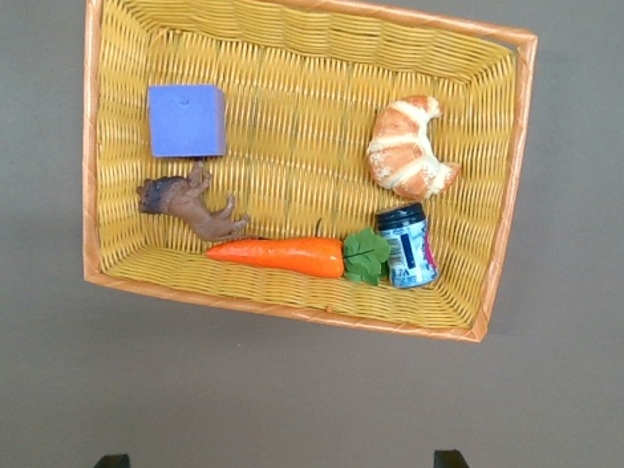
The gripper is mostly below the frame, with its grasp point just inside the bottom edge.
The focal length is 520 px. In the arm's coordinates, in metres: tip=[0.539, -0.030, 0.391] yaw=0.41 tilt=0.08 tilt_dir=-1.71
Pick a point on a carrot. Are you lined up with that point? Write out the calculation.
Carrot: at (311, 256)
Spot straight below the gripper: (319, 267)
Offset right in the picture: about -0.009 m
Offset up in the picture: about 0.010 m
Picture right, in the arm's axes = (cos(yaw), sin(yaw)) = (cos(0.41), sin(0.41)) = (0.917, 0.399)
Picture up, in the arm's axes = (-sin(yaw), cos(yaw)) = (-0.399, 0.917)
Move = offset right * picture right + offset up * picture up = -0.009 * (0.917, 0.399) + 0.010 * (-0.399, 0.917) = (-0.012, 0.006) m
Target = tip + move = (0.539, -0.030) + (-0.012, 0.006) = (0.527, -0.024) m
Distance to move = sqrt((-0.012)^2 + 0.006^2) = 0.013 m
Lined up (within 0.02 m)? 0.013 < 0.02, so yes
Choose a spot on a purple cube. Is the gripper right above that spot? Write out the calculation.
Purple cube: at (187, 112)
Spot straight below the gripper: (319, 267)
Offset right in the picture: about -0.115 m
Offset up in the picture: about 0.146 m
Picture right, in the arm's axes = (cos(yaw), sin(yaw)) = (cos(0.41), sin(0.41)) = (0.917, 0.399)
Picture up, in the arm's axes = (-sin(yaw), cos(yaw)) = (-0.399, 0.917)
Move = offset right * picture right + offset up * picture up = -0.115 * (0.917, 0.399) + 0.146 * (-0.399, 0.917) = (-0.164, 0.088) m
Target = tip + move = (0.539, -0.030) + (-0.164, 0.088) = (0.375, 0.058) m
Distance to move = sqrt((-0.164)^2 + 0.088^2) = 0.186 m
Lined up (within 0.02 m)? 0.186 >= 0.02, so no
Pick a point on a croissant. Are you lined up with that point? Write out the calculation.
Croissant: at (405, 167)
Spot straight below the gripper: (319, 267)
Offset right in the picture: about 0.081 m
Offset up in the picture: about 0.096 m
Picture right, in the arm's axes = (cos(yaw), sin(yaw)) = (cos(0.41), sin(0.41)) = (0.917, 0.399)
Picture up, in the arm's axes = (-sin(yaw), cos(yaw)) = (-0.399, 0.917)
Move = offset right * picture right + offset up * picture up = 0.081 * (0.917, 0.399) + 0.096 * (-0.399, 0.917) = (0.036, 0.120) m
Target = tip + move = (0.539, -0.030) + (0.036, 0.120) = (0.575, 0.090) m
Distance to move = sqrt(0.036^2 + 0.120^2) = 0.125 m
Lined up (within 0.02 m)? 0.125 >= 0.02, so no
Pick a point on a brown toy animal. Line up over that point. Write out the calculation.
Brown toy animal: at (173, 196)
Spot straight below the gripper: (319, 267)
Offset right in the picture: about -0.143 m
Offset up in the picture: about 0.071 m
Picture right, in the arm's axes = (cos(yaw), sin(yaw)) = (cos(0.41), sin(0.41)) = (0.917, 0.399)
Picture up, in the arm's axes = (-sin(yaw), cos(yaw)) = (-0.399, 0.917)
Move = offset right * picture right + offset up * picture up = -0.143 * (0.917, 0.399) + 0.071 * (-0.399, 0.917) = (-0.159, 0.008) m
Target = tip + move = (0.539, -0.030) + (-0.159, 0.008) = (0.380, -0.022) m
Distance to move = sqrt((-0.159)^2 + 0.008^2) = 0.159 m
Lined up already (within 0.02 m)? 0.159 >= 0.02, so no
